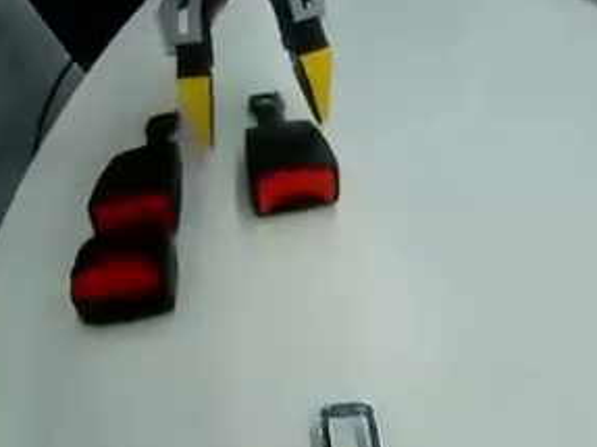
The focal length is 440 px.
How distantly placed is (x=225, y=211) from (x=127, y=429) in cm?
14.4

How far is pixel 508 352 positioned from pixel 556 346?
0.03 meters

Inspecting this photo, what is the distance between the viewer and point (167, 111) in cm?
38.7

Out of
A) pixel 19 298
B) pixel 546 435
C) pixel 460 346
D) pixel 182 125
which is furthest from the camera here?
pixel 182 125

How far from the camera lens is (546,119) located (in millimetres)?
375

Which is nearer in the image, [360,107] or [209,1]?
[209,1]

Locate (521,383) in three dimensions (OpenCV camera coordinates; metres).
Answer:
(0.102, 0.070, 0.173)

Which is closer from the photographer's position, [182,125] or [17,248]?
[17,248]

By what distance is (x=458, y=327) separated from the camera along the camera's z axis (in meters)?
0.20

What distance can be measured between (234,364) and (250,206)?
0.368 feet

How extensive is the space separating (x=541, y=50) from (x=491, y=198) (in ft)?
1.21

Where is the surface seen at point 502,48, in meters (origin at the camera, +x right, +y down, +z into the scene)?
(0.244, -0.236, 0.490)

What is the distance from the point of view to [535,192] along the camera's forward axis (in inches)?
11.36

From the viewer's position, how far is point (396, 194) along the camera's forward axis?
28.1 cm

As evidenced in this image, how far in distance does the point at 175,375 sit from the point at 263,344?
0.141ft

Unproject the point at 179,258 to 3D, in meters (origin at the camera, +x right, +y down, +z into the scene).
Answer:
(-0.067, 0.018, 0.242)

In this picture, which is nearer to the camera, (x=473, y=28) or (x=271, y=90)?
(x=271, y=90)

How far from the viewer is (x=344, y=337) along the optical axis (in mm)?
197

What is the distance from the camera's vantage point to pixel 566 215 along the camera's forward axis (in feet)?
0.89

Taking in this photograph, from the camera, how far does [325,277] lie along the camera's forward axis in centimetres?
22.6

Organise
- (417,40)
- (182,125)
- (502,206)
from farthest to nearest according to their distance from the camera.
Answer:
1. (417,40)
2. (182,125)
3. (502,206)

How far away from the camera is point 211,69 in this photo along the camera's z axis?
0.26 meters

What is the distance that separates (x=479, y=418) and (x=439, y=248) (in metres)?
0.10
